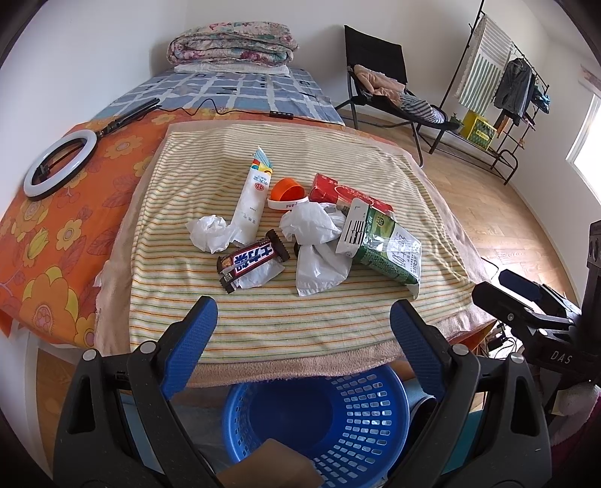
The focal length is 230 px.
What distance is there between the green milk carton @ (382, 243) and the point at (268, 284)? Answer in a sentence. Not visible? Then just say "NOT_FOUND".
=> That's roughly 0.153 m.
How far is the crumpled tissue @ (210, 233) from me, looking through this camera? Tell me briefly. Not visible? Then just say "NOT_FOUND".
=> 0.247 m or so.
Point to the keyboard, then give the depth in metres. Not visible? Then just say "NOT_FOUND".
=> NOT_FOUND
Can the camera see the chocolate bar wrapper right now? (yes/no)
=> Yes.
